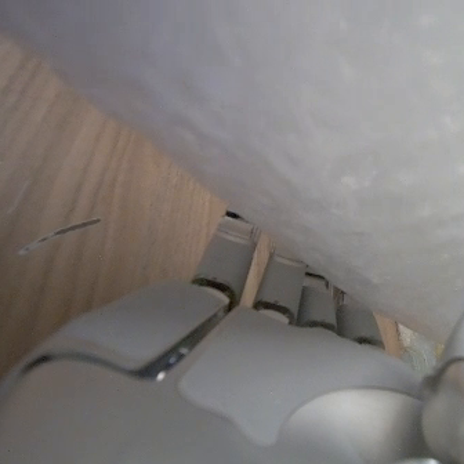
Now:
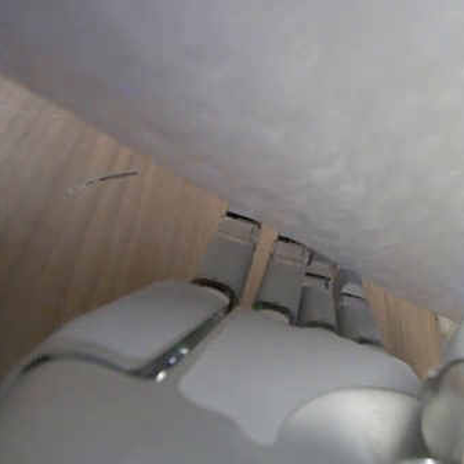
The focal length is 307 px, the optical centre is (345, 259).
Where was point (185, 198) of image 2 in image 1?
[153, 242]
